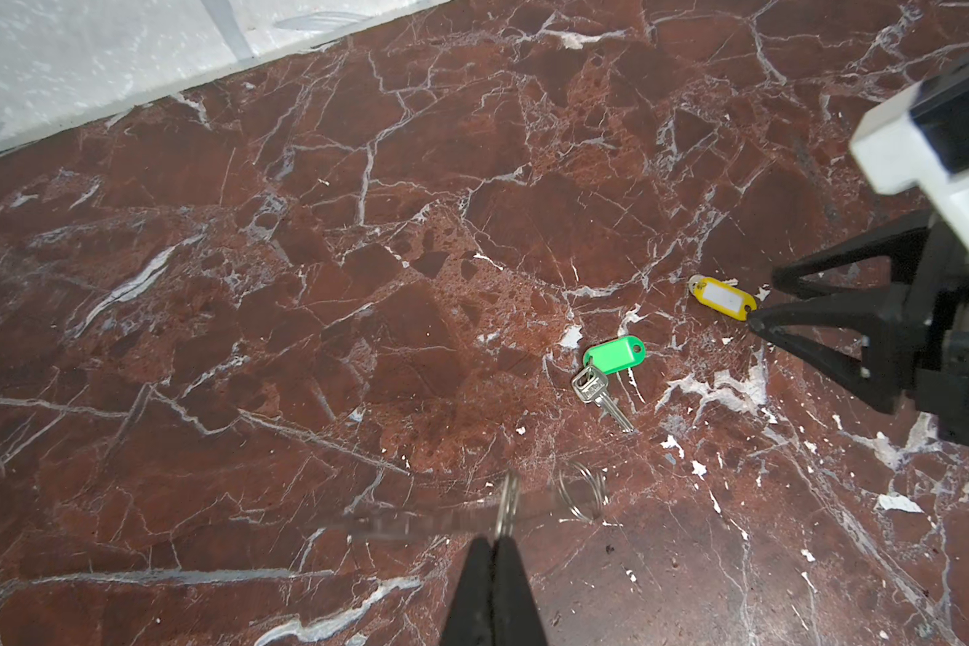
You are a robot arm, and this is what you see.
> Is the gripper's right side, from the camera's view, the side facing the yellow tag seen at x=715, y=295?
yes
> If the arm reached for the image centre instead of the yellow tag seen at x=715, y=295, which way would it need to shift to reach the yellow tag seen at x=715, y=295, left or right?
right
